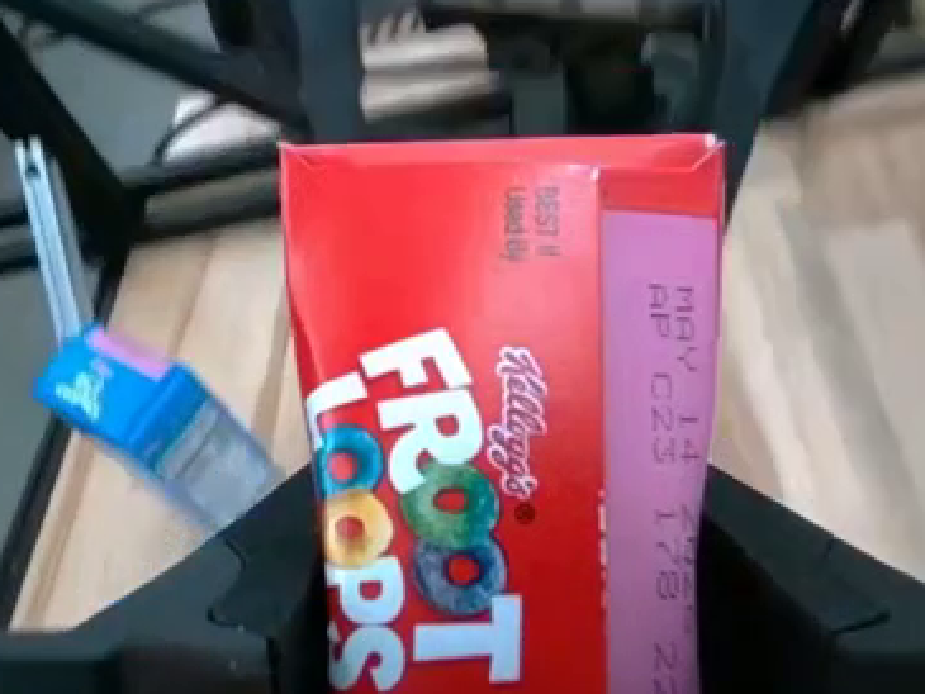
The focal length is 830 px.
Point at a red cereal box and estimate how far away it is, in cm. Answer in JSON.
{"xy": [505, 259], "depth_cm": 7.0}
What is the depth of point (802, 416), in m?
0.387
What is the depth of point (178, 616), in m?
0.061
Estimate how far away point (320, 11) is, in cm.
18.3
